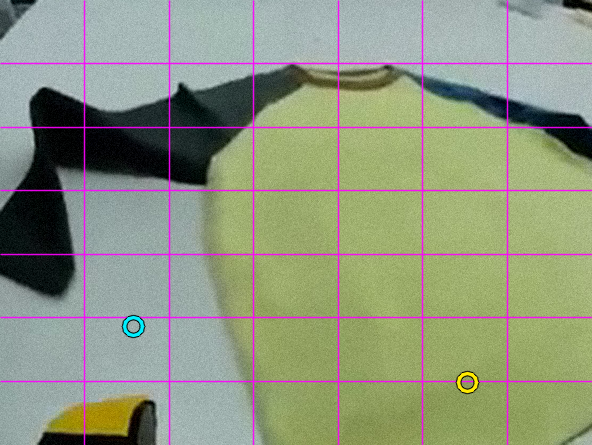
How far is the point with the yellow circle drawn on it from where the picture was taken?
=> 20.5 centimeters
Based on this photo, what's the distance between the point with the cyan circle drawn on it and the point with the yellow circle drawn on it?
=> 17.4 centimeters
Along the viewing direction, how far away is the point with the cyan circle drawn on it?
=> 22.5 centimeters
